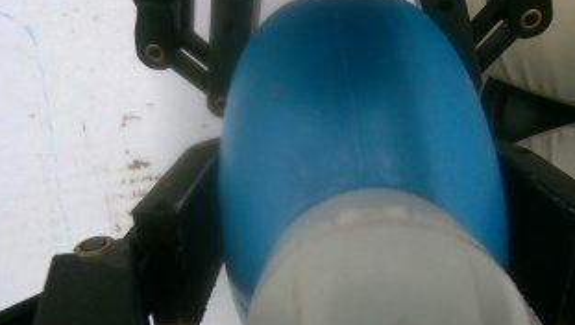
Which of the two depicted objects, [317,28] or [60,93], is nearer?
[317,28]

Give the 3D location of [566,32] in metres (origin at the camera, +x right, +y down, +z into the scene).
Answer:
(0.276, -0.129, 0.372)

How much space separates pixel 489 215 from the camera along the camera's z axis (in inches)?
2.49

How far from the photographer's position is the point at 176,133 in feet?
0.953

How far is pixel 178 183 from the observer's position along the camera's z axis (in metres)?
0.080

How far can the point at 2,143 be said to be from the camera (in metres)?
0.306

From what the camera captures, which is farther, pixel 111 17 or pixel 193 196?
pixel 111 17

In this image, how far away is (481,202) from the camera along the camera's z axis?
0.063 metres

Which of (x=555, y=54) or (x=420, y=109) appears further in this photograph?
(x=555, y=54)

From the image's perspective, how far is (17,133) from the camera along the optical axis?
30.4 cm

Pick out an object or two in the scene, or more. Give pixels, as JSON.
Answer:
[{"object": "white cap", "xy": [387, 298]}]

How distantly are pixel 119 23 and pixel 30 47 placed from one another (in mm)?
67

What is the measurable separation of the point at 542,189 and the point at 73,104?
0.304 metres

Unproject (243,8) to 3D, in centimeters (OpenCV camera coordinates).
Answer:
(-1.1, -3.8, 9.9)

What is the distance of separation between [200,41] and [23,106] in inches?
9.91

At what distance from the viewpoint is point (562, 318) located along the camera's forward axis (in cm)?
6.9

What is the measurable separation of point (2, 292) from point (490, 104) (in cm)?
53.6

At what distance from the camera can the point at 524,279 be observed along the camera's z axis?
78 millimetres
